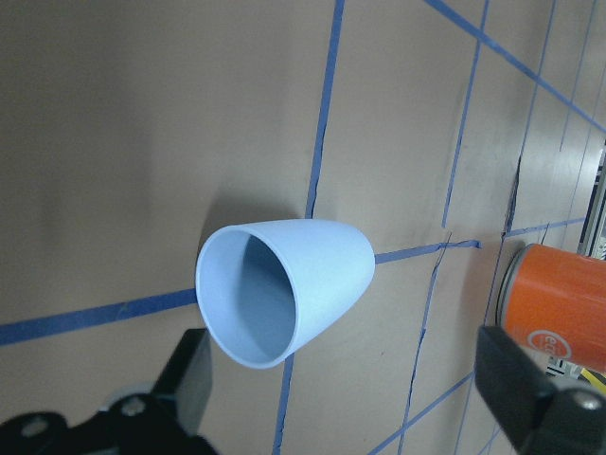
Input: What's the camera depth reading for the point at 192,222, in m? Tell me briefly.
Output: Maybe 0.256 m.
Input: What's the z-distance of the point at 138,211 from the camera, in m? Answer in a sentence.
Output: Its depth is about 0.230 m.
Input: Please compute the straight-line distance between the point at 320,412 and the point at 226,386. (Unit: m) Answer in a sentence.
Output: It's about 0.135 m.
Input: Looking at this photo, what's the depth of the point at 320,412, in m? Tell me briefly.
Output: Around 0.407 m.
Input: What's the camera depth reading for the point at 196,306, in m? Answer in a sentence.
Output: The point at 196,306 sits about 0.272 m away.
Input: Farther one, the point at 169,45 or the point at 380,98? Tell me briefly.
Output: Farther: the point at 380,98
